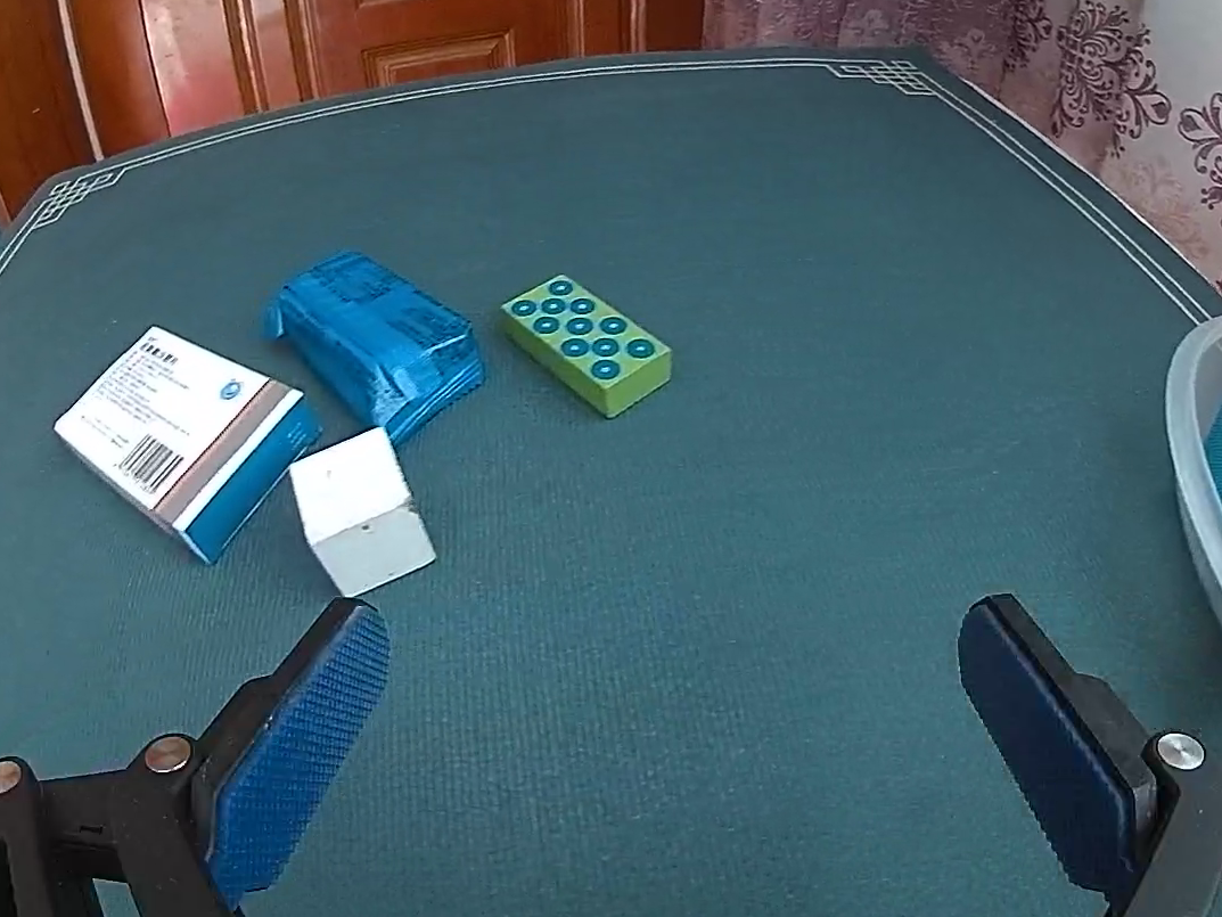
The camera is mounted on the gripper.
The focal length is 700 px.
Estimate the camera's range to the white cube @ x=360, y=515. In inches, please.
It's roughly 6.5 inches from the lens.

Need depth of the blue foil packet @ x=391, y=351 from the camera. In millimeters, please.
Around 217 millimeters.

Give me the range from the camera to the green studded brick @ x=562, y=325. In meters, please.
About 0.241 meters.

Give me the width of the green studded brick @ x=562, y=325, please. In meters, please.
Looks like 0.031 meters.

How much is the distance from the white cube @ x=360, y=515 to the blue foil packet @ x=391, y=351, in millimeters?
My estimate is 71 millimeters.

